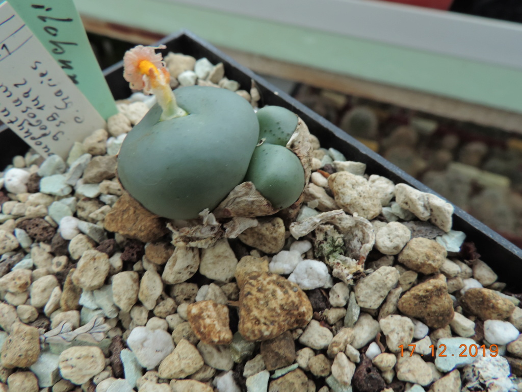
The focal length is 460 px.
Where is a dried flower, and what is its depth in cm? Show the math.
Position in the image: (151, 78)
Edge pixels: (131, 48), (177, 116)
Apparent span = sqrt((177 - 131)^2 + (116 - 48)^2) = 82 px
Physical span ≈ 1.6 cm
Distance = focal length * physical span / apparent span = 460 * 1.6 / 82 = 9.0 cm
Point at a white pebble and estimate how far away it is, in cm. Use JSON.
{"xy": [150, 345], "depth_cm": 9.8}
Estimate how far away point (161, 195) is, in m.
0.091
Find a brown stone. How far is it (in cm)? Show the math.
Position in the image: (270, 307)
Edge pixels: (239, 309), (310, 303)
Apparent span = sqrt((310 - 239)^2 + (309 - 303)^2) = 71 px
Physical span ≈ 1.5 cm
Distance = focal length * physical span / apparent span = 460 * 1.5 / 71 = 9.7 cm
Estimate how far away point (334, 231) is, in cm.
10.7
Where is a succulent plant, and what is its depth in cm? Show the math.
Position in the image: (203, 146)
Edge pixels: (136, 125), (304, 177)
Apparent span = sqrt((304 - 136)^2 + (177 - 125)^2) = 176 px
Physical span ≈ 3.6 cm
Distance = focal length * physical span / apparent span = 460 * 3.6 / 176 = 9.4 cm
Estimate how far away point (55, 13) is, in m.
0.108
